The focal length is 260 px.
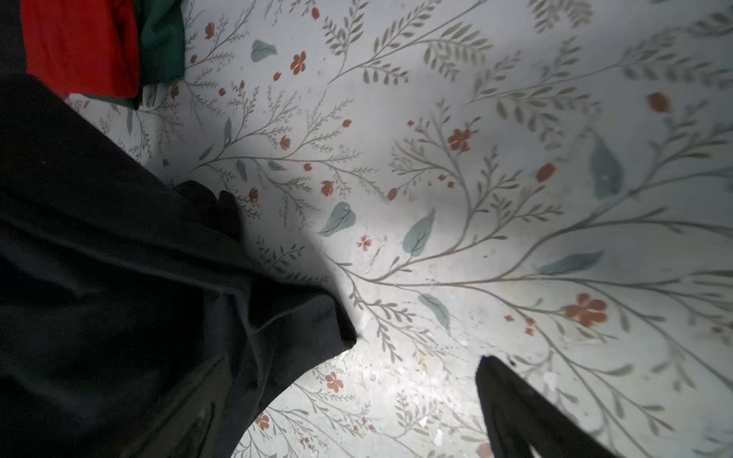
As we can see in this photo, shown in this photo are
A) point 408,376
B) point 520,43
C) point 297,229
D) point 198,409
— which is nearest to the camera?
point 198,409

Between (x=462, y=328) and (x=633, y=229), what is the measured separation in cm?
9.3

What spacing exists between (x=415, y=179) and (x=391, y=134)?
0.113ft

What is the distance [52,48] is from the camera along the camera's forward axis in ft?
0.972

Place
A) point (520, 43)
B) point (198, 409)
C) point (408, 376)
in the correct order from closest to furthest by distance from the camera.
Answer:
point (198, 409) → point (520, 43) → point (408, 376)

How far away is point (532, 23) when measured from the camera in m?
0.139

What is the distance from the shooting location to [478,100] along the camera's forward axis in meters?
0.151

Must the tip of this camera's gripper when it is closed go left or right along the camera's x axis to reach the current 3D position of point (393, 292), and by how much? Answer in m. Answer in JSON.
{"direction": "right", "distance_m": 0.027}

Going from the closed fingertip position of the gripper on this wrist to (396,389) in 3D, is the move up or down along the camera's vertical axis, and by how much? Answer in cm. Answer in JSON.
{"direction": "down", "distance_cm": 5.4}

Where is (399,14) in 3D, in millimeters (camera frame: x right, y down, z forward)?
(30, -131, 173)

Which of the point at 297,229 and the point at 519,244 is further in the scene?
the point at 297,229

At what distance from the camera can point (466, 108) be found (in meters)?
0.154

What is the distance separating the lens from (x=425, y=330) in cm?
16.4

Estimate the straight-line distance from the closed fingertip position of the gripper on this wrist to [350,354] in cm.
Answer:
10.1

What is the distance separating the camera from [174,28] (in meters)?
0.269

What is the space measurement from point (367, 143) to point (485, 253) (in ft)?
0.336

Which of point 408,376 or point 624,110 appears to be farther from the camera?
point 408,376

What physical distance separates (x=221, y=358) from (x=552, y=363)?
0.159 meters

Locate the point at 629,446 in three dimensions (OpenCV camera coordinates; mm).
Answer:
(130, 99, 121)

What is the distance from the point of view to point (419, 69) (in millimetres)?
166

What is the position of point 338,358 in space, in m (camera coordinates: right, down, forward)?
(-0.012, 0.095, 0.192)

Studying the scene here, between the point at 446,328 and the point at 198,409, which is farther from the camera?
the point at 446,328

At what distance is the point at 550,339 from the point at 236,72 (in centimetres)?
30.5

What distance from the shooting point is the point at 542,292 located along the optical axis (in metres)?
0.137

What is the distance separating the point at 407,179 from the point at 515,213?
65mm

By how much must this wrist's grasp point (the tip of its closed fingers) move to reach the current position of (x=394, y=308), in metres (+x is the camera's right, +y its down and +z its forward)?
(0.028, 0.003, 0.078)

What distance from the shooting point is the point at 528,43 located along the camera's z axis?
140 mm
